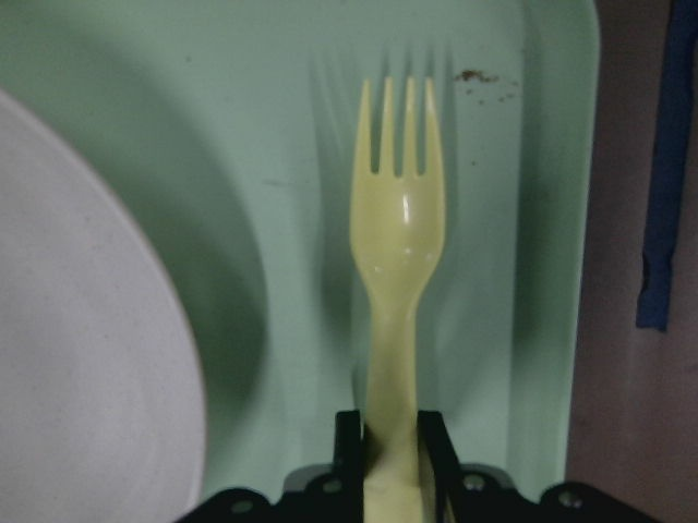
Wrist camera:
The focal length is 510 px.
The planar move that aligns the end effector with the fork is 0 cm right and 7 cm up.
